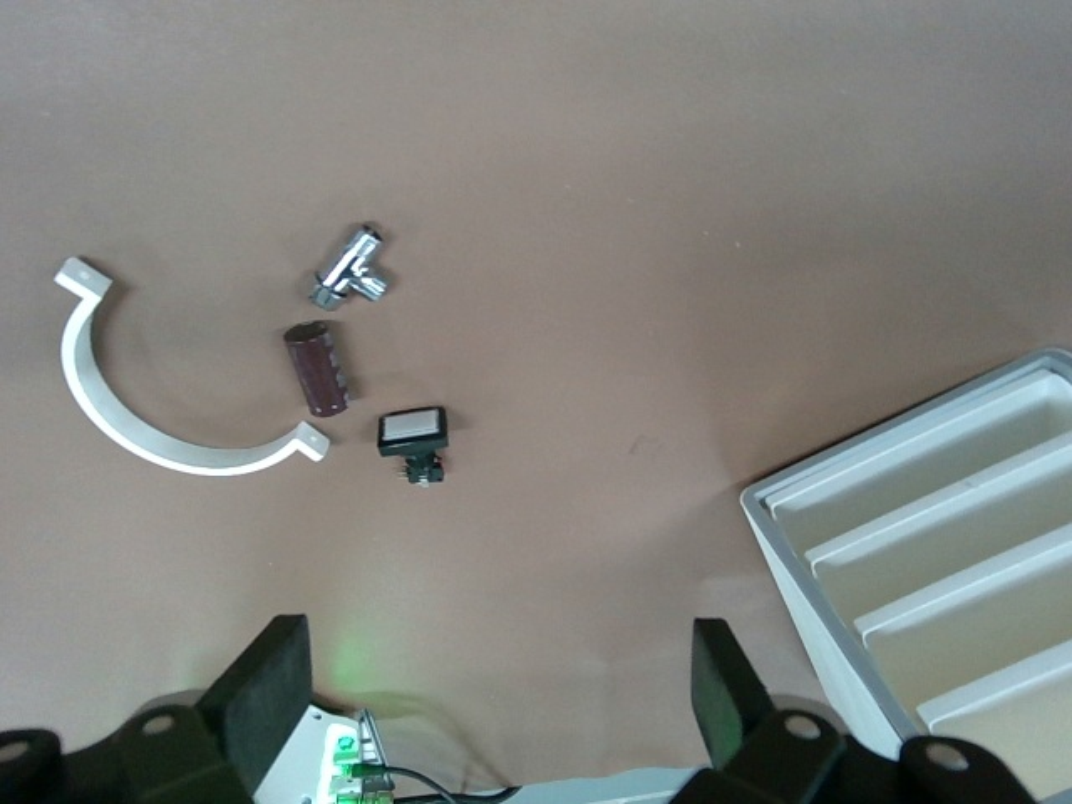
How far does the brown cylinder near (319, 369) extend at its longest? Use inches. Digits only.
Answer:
2.6
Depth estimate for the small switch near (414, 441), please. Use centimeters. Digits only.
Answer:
46.7
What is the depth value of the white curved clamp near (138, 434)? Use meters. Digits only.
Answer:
0.458
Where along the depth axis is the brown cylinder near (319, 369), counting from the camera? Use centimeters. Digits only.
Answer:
43.5
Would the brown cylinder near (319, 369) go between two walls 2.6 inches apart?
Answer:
Yep.
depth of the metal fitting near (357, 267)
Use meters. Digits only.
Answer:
0.407
